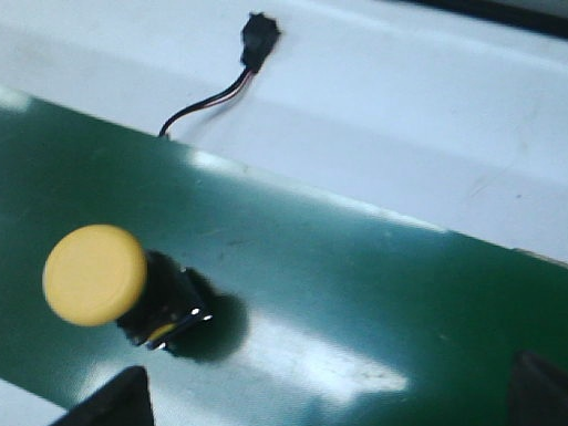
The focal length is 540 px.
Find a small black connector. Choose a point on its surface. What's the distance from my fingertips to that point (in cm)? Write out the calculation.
Where the fingertips would meet: pixel (338, 402), depth ≈ 11.7 cm
Small black connector: pixel (259, 33), depth ≈ 37.2 cm
Ahead = object depth − fingertip depth = 37.2 − 11.7 = 25.5 cm
Right of the fingertips ≈ -4.7 cm
Down from the fingertips ≈ -18.1 cm
Distance = √(ahead² + right² + down²) = √(25.5² + (-4.7)² + (-18.1)²) = 31.6 cm
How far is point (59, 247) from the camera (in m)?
0.200
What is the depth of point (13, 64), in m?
0.404
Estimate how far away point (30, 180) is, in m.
0.295
